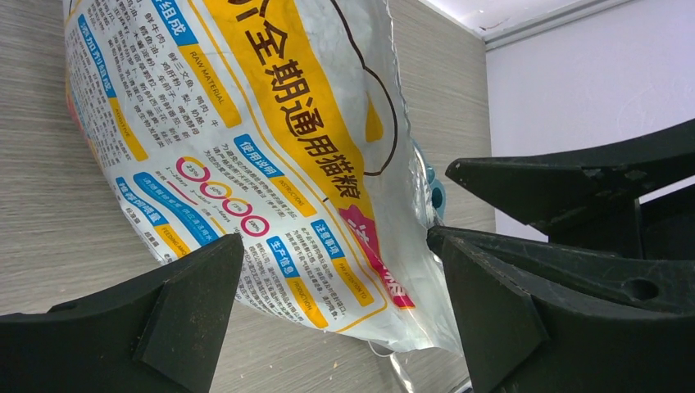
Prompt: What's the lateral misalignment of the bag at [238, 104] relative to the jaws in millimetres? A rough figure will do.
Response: 47 millimetres to the left.

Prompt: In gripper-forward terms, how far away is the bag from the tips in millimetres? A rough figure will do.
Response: 56 millimetres.

